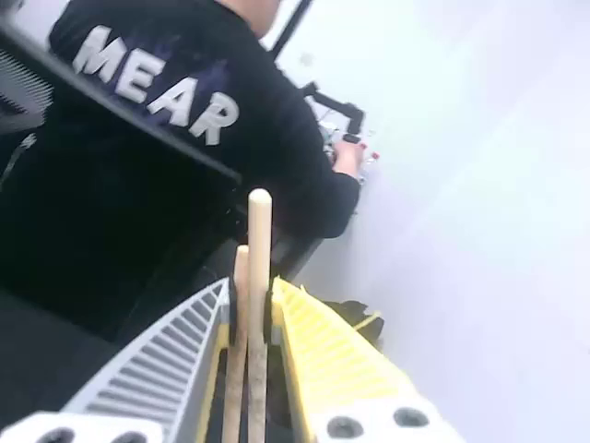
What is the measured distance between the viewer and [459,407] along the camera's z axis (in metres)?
0.753

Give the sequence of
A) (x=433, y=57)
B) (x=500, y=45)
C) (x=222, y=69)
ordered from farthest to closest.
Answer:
(x=433, y=57), (x=500, y=45), (x=222, y=69)

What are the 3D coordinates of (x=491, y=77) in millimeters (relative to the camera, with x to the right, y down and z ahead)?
(578, -422, 1221)

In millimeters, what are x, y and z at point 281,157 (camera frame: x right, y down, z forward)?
(-20, -105, 680)

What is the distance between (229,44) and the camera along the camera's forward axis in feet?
2.053

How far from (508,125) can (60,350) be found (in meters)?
1.044

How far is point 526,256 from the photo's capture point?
0.782m

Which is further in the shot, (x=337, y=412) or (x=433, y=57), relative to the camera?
(x=433, y=57)

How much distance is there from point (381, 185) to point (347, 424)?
1.444 metres

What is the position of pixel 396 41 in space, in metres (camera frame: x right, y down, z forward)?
(0.420, -0.731, 1.704)

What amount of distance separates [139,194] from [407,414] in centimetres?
62.0

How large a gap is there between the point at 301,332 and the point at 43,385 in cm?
43.3

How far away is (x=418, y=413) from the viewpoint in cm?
7.7

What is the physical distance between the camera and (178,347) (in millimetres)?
96

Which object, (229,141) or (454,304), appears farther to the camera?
(454,304)

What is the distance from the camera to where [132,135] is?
23.68 inches

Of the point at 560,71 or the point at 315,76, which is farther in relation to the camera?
the point at 315,76

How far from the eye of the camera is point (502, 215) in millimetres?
891

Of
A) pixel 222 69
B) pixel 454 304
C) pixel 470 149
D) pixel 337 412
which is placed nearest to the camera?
pixel 337 412

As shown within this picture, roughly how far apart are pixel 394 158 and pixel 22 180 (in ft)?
3.803

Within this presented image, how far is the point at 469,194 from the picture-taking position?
103.0 cm

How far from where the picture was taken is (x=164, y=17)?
24.18 inches

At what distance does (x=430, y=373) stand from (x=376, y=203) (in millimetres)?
704
